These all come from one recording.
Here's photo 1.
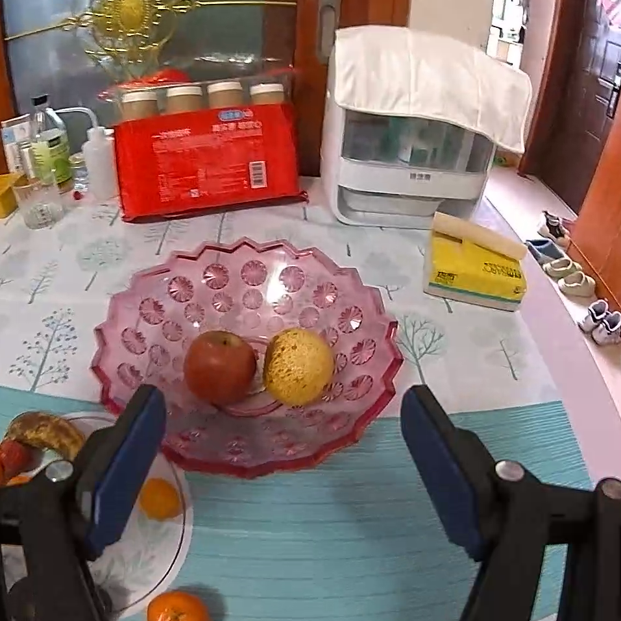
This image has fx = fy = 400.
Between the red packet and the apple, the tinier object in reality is the apple.
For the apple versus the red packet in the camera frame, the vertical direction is down.
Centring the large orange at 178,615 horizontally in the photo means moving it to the right.
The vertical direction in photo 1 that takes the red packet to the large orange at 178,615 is down.
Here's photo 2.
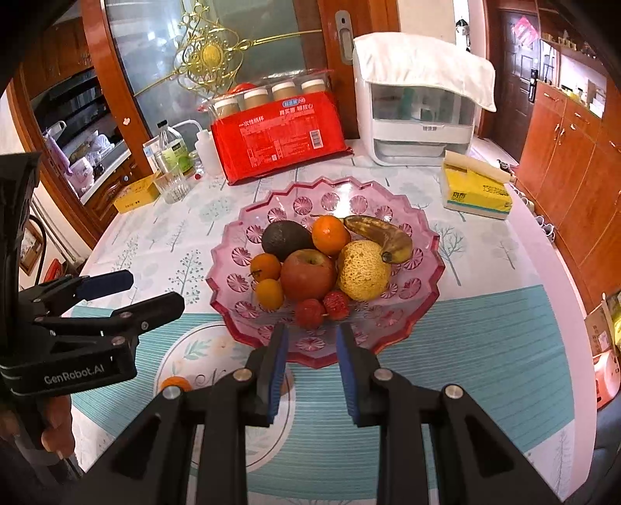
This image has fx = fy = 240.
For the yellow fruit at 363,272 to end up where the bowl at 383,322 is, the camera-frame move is 0.7 in to the right, 2.0 in down and 0.5 in back.
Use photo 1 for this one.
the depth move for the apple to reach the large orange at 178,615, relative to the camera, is closer
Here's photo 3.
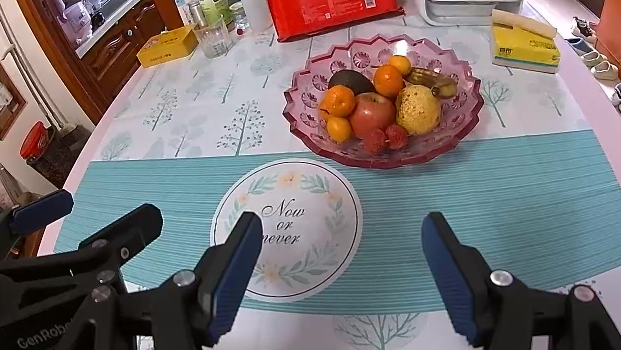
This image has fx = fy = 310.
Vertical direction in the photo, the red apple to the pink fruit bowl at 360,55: up.
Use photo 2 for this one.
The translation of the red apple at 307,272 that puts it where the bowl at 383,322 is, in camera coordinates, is 3.1 in to the right, 2.0 in down and 1.2 in back.
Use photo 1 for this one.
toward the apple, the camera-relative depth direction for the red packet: closer
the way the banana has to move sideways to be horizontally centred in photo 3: left.
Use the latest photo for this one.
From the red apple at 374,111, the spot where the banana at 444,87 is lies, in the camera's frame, 3.2 in to the right, 1.1 in up and 1.8 in back.
